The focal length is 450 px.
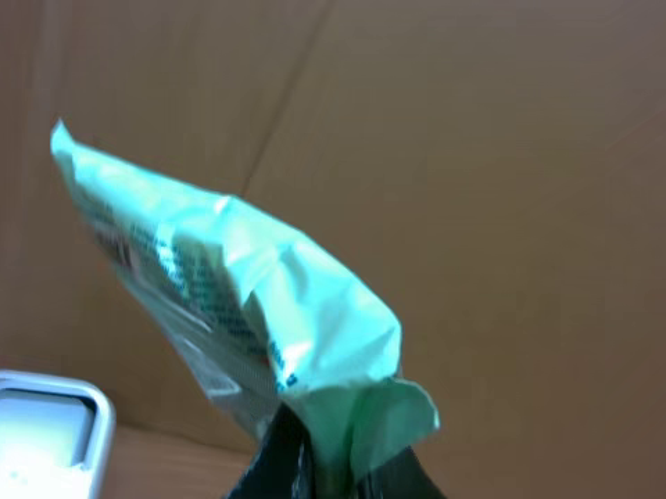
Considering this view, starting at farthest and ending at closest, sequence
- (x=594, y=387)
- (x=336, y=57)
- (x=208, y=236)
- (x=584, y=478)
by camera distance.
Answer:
(x=584, y=478), (x=594, y=387), (x=336, y=57), (x=208, y=236)

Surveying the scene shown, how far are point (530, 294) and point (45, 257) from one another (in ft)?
1.296

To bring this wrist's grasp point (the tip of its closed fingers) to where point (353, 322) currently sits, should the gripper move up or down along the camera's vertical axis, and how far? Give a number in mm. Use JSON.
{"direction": "up", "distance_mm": 21}

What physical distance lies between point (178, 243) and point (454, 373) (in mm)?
385

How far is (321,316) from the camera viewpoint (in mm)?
84

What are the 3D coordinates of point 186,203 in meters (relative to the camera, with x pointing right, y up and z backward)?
(-0.032, 0.010, -0.099)

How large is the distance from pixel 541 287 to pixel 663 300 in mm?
124

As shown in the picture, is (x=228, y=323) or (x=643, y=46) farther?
(x=643, y=46)

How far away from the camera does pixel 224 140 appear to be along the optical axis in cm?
30.7

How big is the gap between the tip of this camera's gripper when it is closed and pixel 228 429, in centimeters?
37.4

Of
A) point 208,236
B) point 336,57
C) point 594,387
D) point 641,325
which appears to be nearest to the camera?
point 208,236

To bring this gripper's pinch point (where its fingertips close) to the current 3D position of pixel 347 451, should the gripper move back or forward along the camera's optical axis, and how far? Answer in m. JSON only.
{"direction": "back", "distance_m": 0.022}

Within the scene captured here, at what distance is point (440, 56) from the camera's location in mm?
292

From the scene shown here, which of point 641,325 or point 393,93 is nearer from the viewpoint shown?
point 393,93

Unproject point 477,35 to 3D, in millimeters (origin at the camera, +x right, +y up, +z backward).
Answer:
(93, 138, -288)

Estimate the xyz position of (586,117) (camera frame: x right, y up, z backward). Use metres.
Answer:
(0.181, 0.095, -0.319)

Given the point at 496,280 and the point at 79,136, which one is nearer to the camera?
the point at 79,136

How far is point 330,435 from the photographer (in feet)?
0.240

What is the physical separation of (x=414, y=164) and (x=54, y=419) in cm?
29.7

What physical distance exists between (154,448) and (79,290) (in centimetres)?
15.4

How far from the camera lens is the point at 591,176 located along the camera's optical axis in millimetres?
342

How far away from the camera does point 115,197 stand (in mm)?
100

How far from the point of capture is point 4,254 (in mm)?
334

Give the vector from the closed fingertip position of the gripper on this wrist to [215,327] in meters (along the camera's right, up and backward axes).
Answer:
(-0.025, 0.018, -0.002)

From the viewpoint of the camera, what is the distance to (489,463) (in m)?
0.499

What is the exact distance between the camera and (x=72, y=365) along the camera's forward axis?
15.18 inches

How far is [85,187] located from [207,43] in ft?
0.689
